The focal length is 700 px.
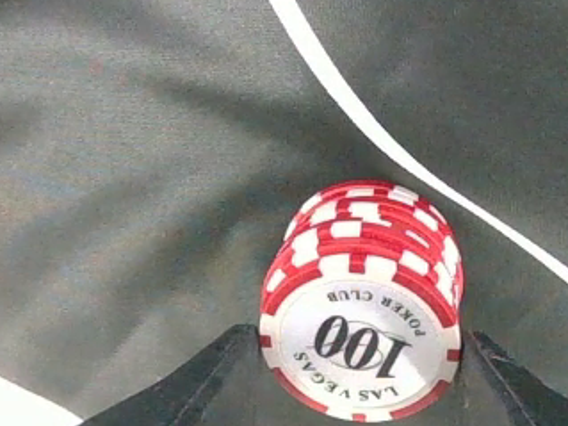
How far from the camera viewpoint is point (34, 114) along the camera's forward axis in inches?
6.47

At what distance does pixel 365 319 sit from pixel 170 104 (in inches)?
2.48

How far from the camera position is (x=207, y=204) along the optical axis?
0.165 metres

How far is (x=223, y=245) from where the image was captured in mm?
170

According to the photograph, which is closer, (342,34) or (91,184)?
(342,34)

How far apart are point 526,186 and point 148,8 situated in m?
0.085

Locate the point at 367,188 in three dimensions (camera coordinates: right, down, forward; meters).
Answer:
(0.018, -0.005, 0.149)

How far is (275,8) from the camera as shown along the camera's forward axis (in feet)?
0.457

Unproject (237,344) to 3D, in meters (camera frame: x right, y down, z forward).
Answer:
(-0.008, 0.025, 0.131)

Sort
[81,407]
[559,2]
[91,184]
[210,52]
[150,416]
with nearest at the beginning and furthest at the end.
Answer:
1. [150,416]
2. [559,2]
3. [210,52]
4. [91,184]
5. [81,407]

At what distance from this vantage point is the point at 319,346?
0.136 m

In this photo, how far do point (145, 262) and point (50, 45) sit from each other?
54 millimetres

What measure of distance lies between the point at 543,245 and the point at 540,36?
4.6 cm

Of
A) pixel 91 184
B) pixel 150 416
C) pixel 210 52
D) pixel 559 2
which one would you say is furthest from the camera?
pixel 91 184

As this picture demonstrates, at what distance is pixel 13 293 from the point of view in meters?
0.192

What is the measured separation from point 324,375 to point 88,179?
73 mm

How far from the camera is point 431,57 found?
137 millimetres

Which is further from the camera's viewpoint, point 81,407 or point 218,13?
point 81,407

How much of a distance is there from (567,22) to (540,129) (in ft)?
0.070

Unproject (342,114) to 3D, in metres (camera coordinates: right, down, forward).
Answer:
(0.012, -0.020, 0.146)

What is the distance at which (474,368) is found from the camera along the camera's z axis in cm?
11.9

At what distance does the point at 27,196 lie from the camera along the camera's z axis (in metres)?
0.176

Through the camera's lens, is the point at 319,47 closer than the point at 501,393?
No
